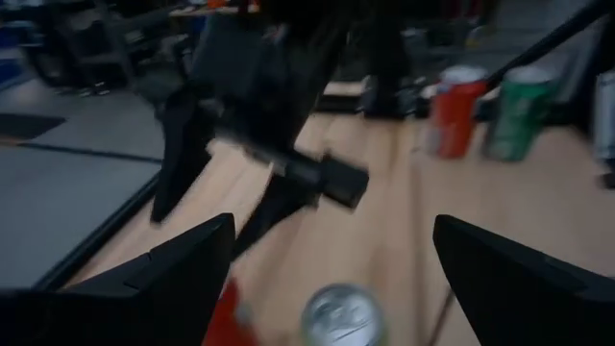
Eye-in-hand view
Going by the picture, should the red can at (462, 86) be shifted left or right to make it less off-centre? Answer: left
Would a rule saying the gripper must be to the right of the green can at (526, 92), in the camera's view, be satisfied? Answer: no
